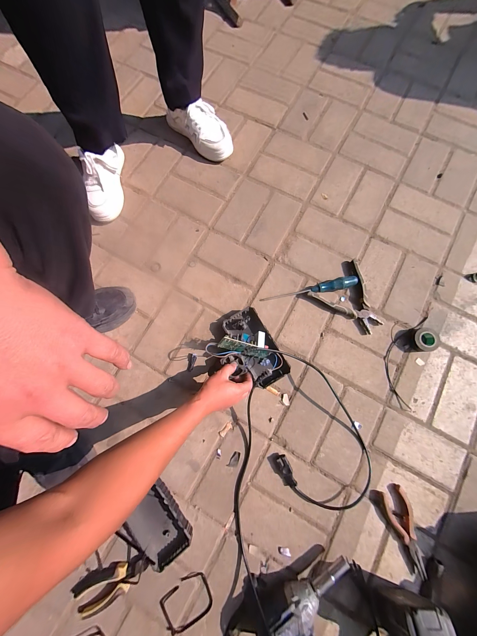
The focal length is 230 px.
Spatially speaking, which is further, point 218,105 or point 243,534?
point 218,105

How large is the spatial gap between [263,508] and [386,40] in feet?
4.775

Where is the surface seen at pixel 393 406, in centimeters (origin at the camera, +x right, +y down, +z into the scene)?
(35.9, 20.6, 52.3)

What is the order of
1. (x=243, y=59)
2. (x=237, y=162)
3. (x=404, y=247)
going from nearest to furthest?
(x=404, y=247), (x=237, y=162), (x=243, y=59)

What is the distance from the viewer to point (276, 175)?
66.0 cm

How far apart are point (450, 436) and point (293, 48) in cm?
126.4

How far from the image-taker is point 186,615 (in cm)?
43.8

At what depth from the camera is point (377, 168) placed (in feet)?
2.170

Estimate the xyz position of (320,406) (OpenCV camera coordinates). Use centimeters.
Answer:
(19.1, 20.5, 52.4)

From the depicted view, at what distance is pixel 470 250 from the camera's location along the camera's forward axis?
60.9 centimetres

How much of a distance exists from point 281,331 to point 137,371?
1.200 ft

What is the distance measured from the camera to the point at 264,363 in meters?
0.537

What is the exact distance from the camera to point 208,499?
489 millimetres

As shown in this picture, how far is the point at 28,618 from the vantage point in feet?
1.452

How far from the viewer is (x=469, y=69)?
2.391 ft

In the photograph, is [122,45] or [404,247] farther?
[122,45]

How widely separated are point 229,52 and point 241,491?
132.3 cm

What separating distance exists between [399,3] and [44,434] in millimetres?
1544

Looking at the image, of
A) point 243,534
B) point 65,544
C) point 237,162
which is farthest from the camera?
point 237,162

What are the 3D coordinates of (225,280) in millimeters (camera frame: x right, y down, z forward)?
(-36, -99, 600)

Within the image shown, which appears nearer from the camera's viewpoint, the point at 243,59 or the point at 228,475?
the point at 228,475

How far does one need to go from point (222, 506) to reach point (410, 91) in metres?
1.293

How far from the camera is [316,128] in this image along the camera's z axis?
27.29 inches
